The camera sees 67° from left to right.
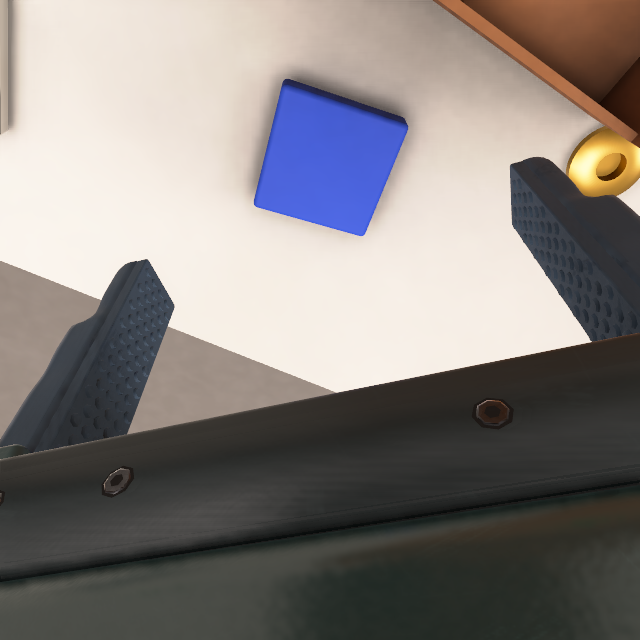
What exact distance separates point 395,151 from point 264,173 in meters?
0.052

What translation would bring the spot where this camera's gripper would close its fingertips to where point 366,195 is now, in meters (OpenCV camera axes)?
(0.017, -0.027, 0.049)

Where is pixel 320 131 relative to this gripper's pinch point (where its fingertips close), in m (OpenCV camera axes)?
(-0.002, -0.047, 0.033)

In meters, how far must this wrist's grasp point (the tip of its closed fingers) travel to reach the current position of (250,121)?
0.075

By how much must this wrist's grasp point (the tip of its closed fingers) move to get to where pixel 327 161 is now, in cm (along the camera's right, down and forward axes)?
(0.1, -3.8, 4.1)

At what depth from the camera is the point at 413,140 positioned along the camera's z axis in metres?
0.198

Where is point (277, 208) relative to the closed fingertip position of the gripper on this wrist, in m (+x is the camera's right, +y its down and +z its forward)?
(-0.020, -0.022, 0.053)

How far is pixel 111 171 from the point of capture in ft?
0.675

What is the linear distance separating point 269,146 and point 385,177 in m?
0.048

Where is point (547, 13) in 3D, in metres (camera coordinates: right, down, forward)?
(0.079, -0.106, 0.169)

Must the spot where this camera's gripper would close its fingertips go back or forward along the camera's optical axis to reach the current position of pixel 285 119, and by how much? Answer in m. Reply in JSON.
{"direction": "forward", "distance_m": 0.031}

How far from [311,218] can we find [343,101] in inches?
1.87

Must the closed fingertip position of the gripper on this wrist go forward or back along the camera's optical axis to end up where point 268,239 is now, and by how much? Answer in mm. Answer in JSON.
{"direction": "forward", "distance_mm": 75}

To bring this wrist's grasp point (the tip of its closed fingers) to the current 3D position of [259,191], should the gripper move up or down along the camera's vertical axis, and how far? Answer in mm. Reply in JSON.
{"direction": "up", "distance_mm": 28}

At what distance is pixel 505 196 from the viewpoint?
214 millimetres

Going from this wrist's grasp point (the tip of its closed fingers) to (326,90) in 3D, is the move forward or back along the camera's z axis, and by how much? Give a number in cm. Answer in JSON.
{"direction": "forward", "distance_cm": 3.6}

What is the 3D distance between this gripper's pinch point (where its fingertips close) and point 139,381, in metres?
0.068

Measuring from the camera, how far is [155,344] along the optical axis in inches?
5.76

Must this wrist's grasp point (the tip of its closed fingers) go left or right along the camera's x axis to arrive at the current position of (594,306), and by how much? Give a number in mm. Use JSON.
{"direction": "right", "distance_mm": 53}

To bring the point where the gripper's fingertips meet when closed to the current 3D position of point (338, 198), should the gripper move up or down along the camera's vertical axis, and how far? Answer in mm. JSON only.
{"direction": "up", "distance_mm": 26}
